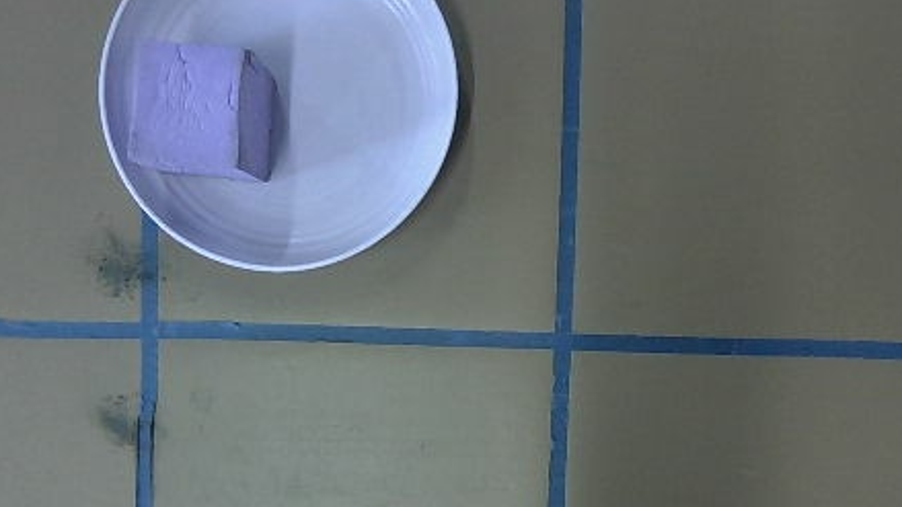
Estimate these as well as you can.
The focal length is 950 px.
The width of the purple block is 7.1 cm.
